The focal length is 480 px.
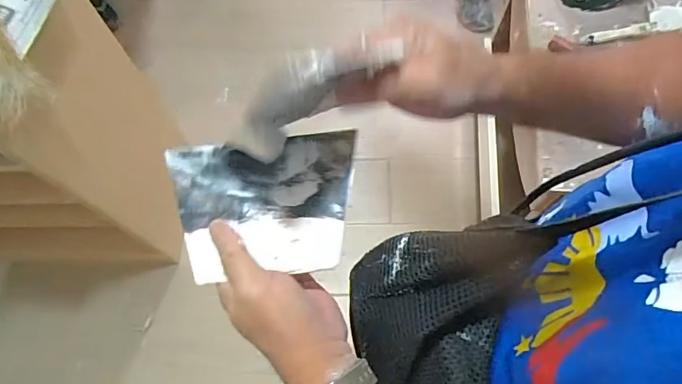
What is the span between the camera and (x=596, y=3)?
889 mm

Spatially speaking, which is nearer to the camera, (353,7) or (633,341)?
(633,341)

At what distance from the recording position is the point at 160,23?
1.708 meters

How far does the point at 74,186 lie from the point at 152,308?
0.514 meters

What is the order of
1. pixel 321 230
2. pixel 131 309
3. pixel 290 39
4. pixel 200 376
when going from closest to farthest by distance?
pixel 321 230 → pixel 200 376 → pixel 131 309 → pixel 290 39

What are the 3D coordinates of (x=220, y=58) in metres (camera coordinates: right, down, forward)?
(-0.434, -0.482, 1.751)

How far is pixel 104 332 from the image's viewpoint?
1205 mm

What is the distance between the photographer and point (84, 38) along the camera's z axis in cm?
84.9

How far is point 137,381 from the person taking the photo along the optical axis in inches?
44.33

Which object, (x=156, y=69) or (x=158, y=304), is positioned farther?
(x=156, y=69)

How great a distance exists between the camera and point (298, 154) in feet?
1.179

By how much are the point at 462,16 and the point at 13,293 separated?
4.999ft

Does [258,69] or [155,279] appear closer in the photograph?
[155,279]

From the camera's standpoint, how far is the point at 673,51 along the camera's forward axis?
13.51 inches

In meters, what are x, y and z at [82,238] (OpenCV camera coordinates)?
(-0.626, 0.112, 1.174)

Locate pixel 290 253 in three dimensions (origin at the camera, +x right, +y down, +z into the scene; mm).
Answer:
(-35, 43, 340)

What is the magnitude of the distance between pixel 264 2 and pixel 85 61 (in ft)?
3.663

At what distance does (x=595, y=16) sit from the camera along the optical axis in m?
0.891

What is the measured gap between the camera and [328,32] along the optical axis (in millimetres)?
1777

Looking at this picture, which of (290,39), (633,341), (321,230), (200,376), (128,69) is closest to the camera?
(633,341)

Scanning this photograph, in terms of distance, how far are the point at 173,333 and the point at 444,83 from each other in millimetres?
1056

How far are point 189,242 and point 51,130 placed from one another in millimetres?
539

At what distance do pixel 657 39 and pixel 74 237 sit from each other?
1.211 m
